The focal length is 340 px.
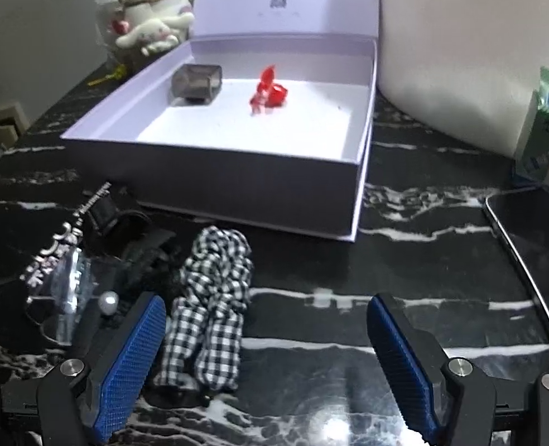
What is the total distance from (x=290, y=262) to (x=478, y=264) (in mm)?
118

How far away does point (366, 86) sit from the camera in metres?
0.35

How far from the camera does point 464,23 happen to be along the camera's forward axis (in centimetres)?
21.7

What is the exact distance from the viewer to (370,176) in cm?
25.0

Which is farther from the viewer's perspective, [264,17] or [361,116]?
[264,17]

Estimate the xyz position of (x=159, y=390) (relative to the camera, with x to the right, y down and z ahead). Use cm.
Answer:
(-5.7, 8.5, 15.2)

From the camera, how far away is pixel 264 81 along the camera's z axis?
1.021 feet

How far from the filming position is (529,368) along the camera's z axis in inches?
5.29

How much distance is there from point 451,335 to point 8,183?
0.42 metres

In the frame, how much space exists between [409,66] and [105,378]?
0.33 m

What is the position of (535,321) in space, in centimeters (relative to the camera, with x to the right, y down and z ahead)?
(15.1, 6.0, 15.2)

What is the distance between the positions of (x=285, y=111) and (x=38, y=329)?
281mm

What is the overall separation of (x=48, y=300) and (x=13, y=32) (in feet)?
2.88

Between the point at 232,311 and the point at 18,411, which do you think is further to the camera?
the point at 232,311

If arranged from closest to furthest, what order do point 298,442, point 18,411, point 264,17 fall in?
point 18,411, point 298,442, point 264,17

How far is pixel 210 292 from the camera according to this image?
6.50 inches

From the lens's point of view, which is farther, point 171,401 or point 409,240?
point 409,240

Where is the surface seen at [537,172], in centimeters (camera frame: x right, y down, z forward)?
(20.4, -3.6, 20.8)

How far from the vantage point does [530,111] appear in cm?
20.3

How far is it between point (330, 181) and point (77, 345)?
163 millimetres

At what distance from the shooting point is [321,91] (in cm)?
34.5

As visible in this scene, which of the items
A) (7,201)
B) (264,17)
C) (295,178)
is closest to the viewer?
(295,178)

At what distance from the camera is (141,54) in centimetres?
36.7
